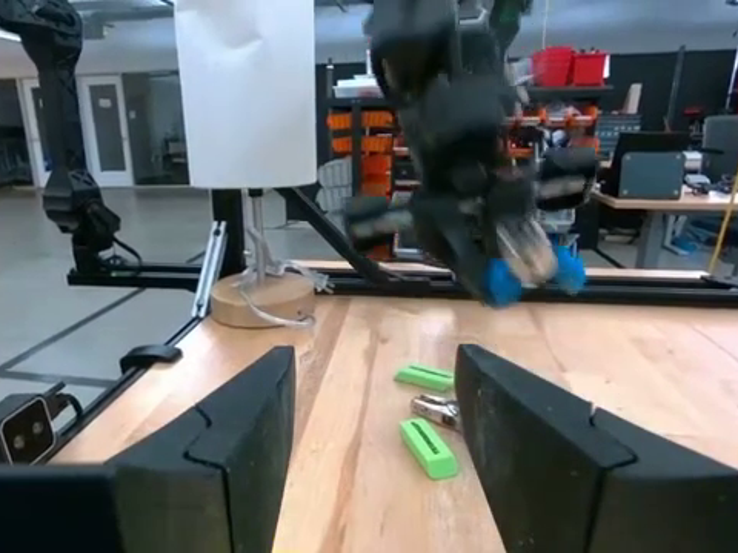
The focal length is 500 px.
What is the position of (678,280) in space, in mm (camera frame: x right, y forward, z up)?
(436, 740, -6)

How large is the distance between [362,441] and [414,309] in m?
0.302

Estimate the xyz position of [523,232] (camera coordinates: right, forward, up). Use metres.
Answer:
(0.099, 0.331, 0.028)

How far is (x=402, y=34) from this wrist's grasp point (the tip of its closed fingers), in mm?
288

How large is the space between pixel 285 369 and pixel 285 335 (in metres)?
0.504

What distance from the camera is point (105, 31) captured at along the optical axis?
4751 mm

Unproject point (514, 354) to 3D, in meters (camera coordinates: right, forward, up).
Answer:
(0.153, 0.545, -0.083)

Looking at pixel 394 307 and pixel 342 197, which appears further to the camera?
pixel 342 197

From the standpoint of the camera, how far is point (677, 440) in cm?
40.4

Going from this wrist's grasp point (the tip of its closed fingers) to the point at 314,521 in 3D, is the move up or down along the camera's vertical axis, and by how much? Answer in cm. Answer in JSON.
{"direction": "down", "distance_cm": 13.5}

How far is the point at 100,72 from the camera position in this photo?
4845mm

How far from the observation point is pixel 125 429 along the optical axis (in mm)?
396

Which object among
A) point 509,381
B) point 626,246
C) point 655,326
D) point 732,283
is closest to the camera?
point 509,381

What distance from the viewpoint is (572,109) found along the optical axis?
6.962ft

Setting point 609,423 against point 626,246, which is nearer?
point 609,423

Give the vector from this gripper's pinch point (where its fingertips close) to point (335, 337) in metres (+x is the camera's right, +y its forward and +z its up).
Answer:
(-0.041, 0.471, -0.052)

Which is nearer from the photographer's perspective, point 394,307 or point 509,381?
point 509,381

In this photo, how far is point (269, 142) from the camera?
54.6cm

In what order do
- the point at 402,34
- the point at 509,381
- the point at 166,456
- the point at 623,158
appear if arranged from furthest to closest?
the point at 623,158, the point at 402,34, the point at 509,381, the point at 166,456

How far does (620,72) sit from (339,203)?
115.53 inches

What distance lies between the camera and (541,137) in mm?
2158

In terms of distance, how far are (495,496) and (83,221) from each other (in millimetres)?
789

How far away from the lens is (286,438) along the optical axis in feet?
0.297

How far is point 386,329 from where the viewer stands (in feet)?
1.994

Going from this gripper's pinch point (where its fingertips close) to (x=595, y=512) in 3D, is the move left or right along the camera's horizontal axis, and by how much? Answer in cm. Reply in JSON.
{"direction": "right", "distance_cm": 2.7}

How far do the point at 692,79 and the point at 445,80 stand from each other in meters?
4.752

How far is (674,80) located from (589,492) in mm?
4996
